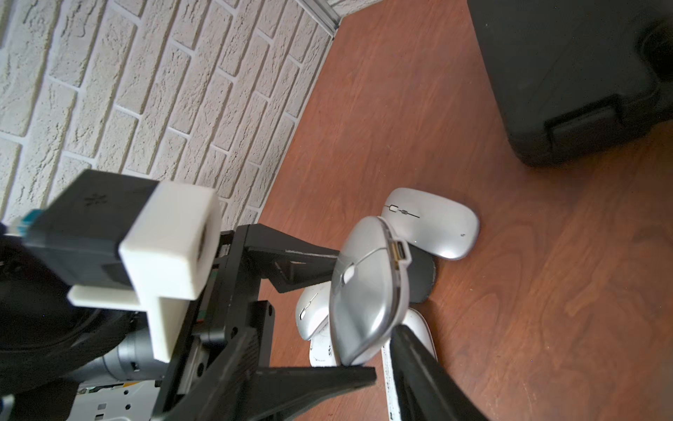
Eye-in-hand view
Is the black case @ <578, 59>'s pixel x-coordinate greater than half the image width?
Yes
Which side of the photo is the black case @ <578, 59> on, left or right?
Right
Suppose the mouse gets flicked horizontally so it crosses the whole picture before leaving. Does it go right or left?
Left
